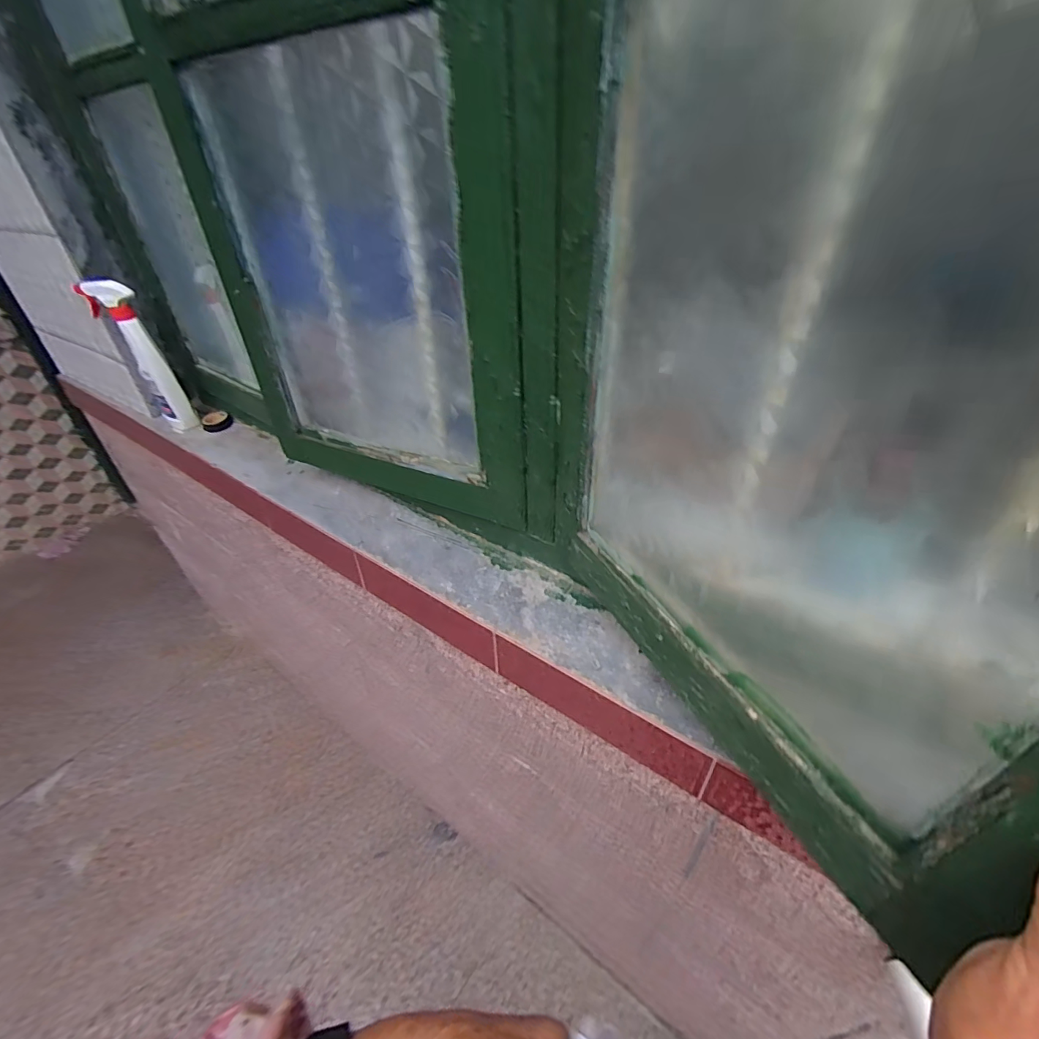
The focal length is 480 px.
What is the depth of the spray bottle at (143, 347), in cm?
80.2
